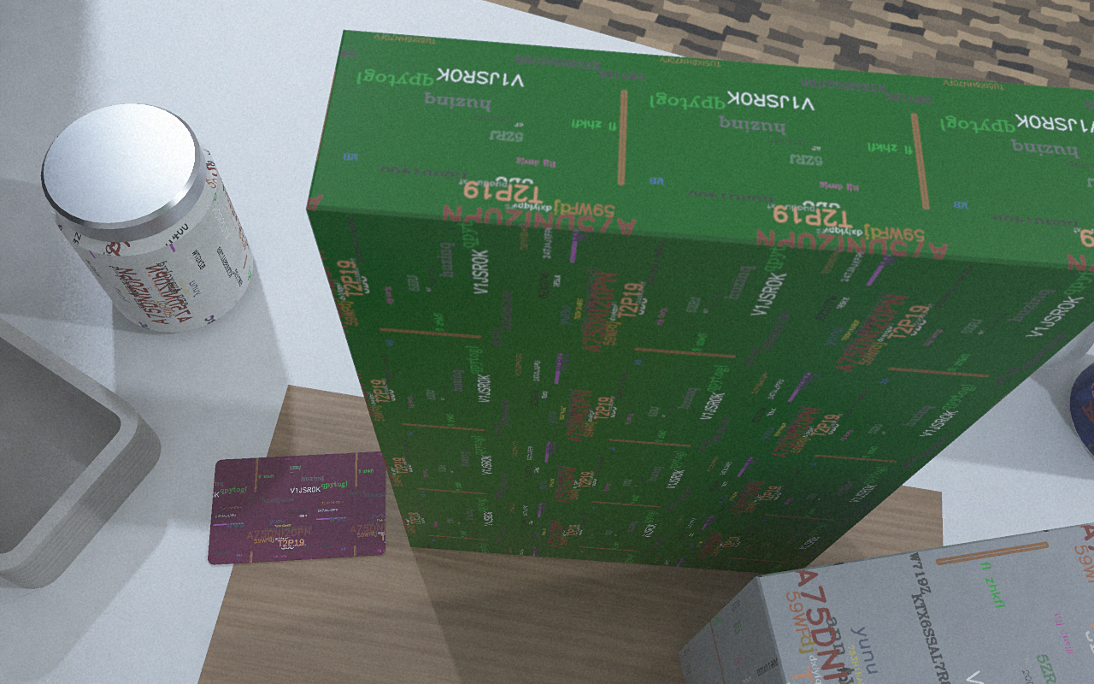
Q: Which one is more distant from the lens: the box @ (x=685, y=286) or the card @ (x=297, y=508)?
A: The card, I'd say.
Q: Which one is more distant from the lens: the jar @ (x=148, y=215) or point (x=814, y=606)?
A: The jar @ (x=148, y=215), I'd say.
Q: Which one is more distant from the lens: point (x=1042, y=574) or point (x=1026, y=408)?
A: Point (x=1026, y=408), I'd say.
